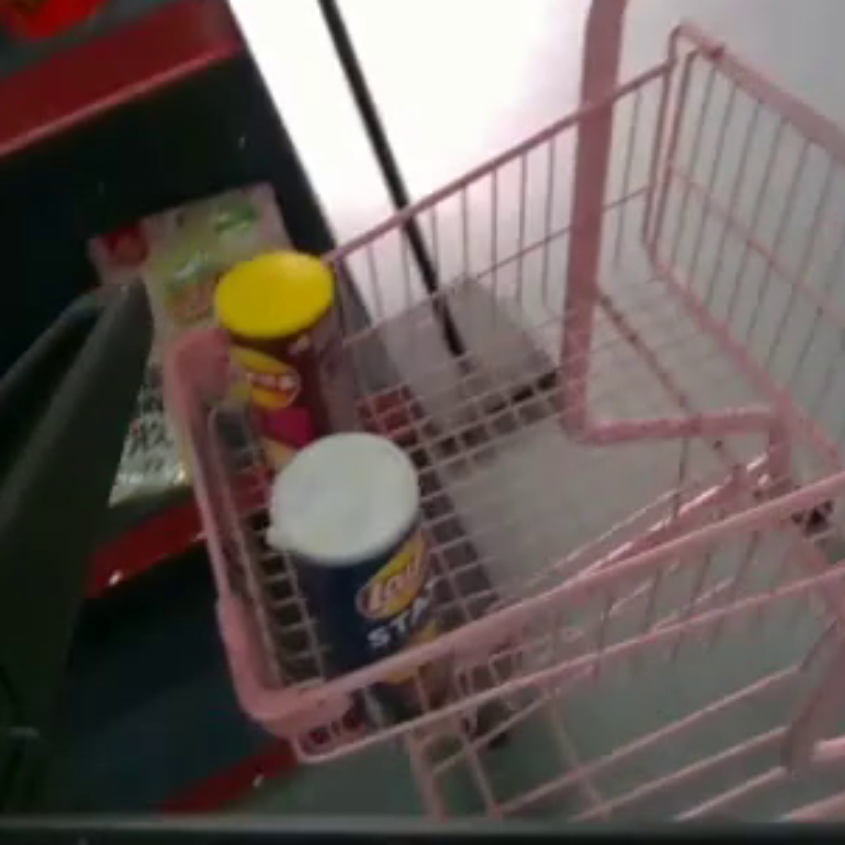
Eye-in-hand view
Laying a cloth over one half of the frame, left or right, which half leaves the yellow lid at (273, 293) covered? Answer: left
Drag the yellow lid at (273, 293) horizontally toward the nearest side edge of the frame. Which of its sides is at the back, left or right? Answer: right
